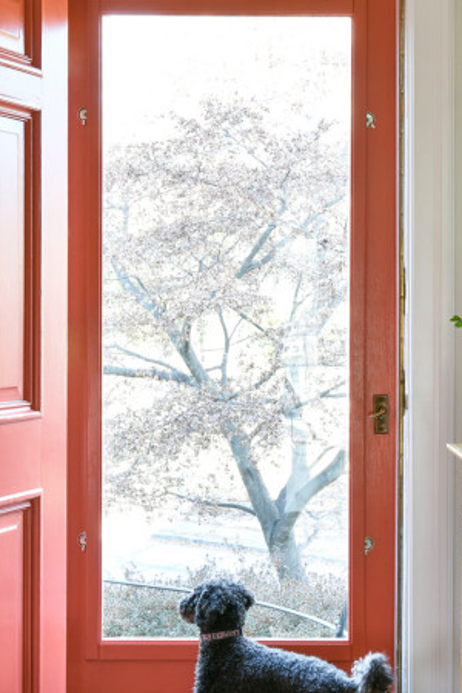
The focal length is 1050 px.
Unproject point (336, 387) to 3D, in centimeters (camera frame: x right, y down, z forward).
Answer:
(30, 11, 297)

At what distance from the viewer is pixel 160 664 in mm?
2982

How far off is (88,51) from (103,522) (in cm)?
134

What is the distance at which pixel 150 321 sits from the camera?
2970 millimetres

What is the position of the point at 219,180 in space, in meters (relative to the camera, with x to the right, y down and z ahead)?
(-0.03, -0.47, 2.94)

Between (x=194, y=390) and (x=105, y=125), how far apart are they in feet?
2.60

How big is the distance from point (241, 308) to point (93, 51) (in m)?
0.84

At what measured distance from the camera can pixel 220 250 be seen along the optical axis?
295 cm

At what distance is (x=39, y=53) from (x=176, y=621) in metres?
1.61

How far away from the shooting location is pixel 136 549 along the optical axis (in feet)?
9.85

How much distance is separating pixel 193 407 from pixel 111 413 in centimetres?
23

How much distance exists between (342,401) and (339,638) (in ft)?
2.21

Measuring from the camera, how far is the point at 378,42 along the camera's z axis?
115 inches

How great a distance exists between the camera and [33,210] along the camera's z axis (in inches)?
107

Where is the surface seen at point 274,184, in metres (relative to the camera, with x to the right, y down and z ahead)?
(0.12, -0.46, 2.94)

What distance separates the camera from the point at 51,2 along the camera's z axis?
2.74 meters

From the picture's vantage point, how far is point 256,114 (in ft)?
9.65

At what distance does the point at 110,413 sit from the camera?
2991 millimetres
